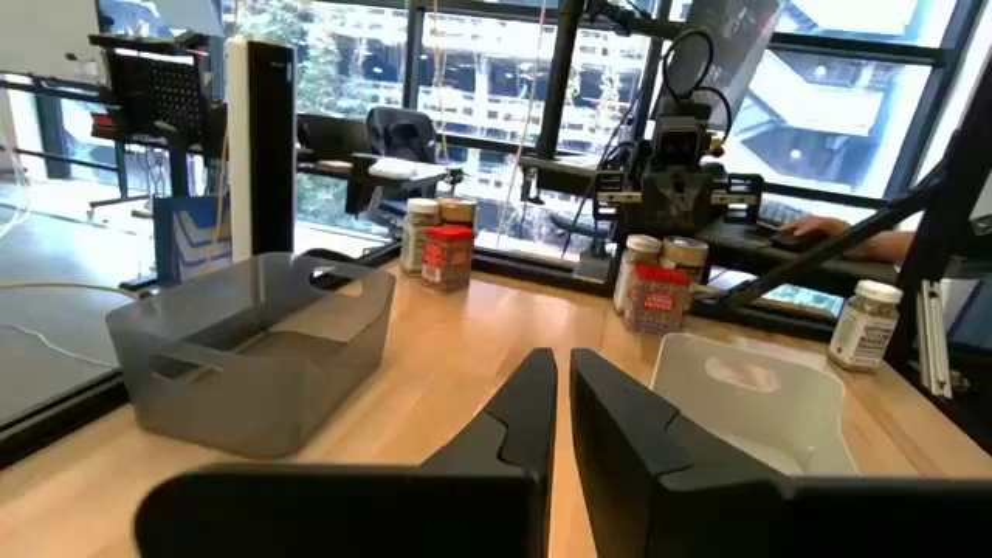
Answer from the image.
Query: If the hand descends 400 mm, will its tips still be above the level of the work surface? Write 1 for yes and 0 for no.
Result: 0
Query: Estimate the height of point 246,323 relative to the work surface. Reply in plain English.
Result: Its height is 28 mm.
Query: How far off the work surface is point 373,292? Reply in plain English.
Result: Its height is 61 mm.
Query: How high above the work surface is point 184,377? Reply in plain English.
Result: Its height is 57 mm.
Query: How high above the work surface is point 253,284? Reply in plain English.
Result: Its height is 62 mm.
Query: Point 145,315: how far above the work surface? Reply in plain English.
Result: Its height is 74 mm.
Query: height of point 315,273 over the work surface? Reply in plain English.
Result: Its height is 66 mm.
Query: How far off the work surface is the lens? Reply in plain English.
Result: The camera is at 250 mm.
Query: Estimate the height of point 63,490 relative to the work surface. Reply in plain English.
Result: It's 0 mm up.
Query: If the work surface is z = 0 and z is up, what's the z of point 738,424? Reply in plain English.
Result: Its height is 20 mm.
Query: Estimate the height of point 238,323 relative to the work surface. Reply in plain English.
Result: It's 33 mm up.
